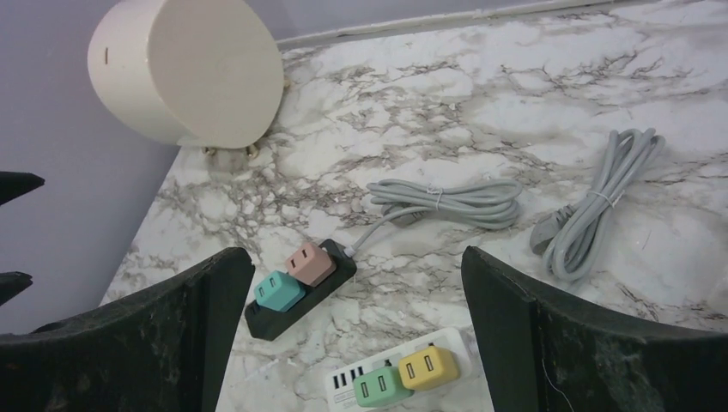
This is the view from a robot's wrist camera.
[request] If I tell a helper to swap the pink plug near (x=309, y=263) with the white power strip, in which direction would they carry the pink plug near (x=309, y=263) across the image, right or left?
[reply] Right
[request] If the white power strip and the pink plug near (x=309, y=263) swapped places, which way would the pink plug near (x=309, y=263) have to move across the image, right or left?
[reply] Right
